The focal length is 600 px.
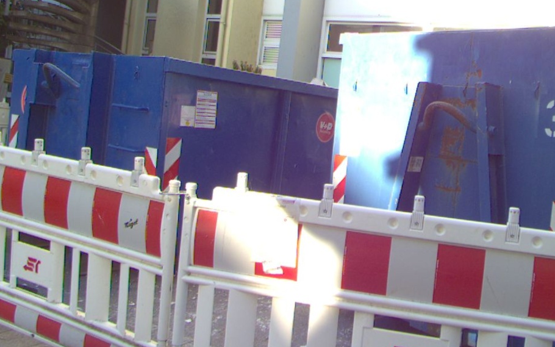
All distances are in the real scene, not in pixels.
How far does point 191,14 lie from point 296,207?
828 centimetres

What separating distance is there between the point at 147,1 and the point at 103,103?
390 inches

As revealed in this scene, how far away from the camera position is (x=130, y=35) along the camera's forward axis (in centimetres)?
1429

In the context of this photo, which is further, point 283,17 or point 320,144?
point 283,17

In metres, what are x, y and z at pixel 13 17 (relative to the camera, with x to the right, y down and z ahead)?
(-4.51, -2.61, 11.13)

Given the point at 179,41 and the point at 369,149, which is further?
the point at 179,41

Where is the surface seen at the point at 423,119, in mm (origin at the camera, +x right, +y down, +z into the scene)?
(934, -332, 3765)

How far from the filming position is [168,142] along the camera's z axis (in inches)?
188

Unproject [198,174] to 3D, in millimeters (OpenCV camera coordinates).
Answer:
(-612, 3, 4945)

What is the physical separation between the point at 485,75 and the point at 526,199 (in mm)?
784

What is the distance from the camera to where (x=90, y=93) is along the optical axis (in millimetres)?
5001

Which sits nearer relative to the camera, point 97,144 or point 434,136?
point 434,136

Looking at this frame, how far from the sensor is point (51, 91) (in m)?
5.69

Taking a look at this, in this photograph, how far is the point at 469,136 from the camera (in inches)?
144

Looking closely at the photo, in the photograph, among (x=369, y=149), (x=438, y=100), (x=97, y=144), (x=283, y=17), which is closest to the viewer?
(x=438, y=100)

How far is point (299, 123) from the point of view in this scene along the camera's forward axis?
577cm

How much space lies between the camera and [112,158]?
16.6 feet

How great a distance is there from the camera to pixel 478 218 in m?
3.59

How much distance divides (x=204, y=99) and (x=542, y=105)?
2.69 meters

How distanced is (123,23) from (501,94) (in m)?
12.0

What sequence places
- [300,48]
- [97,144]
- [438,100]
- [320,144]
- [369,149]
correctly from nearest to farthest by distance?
[438,100]
[369,149]
[97,144]
[320,144]
[300,48]

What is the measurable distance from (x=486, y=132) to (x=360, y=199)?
4.15 ft

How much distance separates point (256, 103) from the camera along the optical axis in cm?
536
